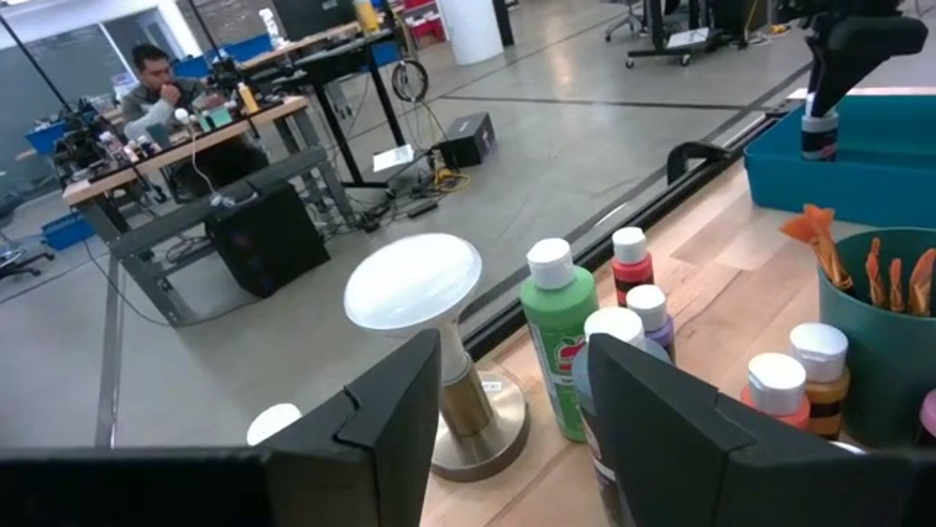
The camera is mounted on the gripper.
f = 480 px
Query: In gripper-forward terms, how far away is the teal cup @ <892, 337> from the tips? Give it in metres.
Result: around 0.121 m
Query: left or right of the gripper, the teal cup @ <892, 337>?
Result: right
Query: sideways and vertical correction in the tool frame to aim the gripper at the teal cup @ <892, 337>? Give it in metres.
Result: right: 0.208 m, then down: 0.062 m
